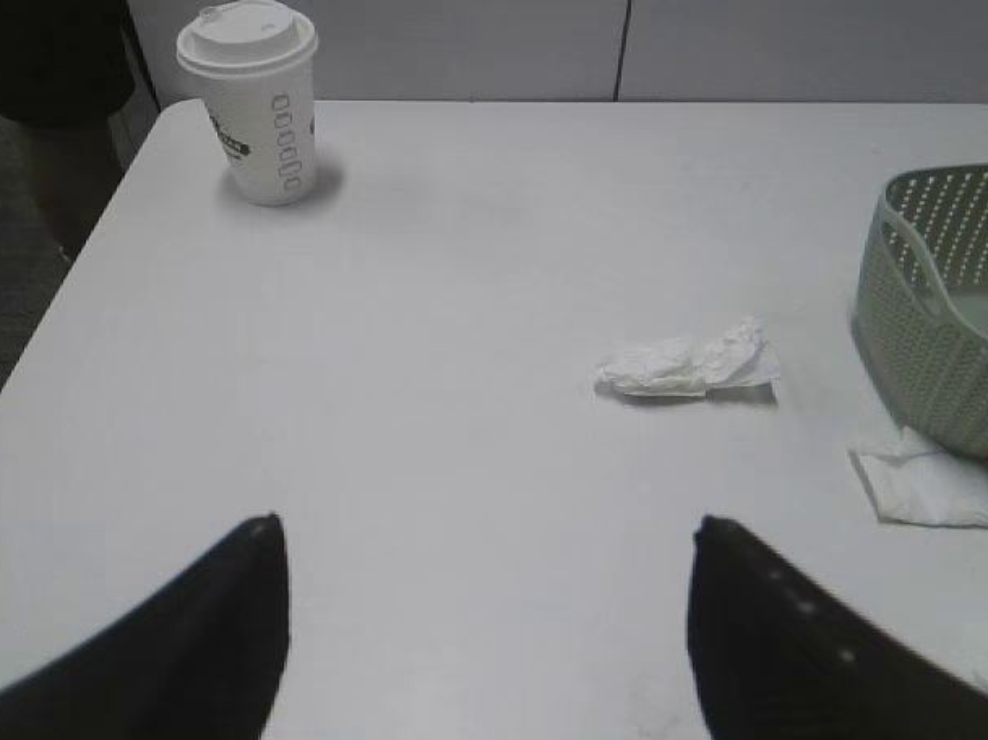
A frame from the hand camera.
Operator: Tell me whether the jaws would still fall short of the basket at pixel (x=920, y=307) once pushed 70 cm along their axis. (Y/N)
Robot: N.
Operator: Based on this wrist cam shot, is the basket left of where the TCP is now? (Y/N)
Robot: N.
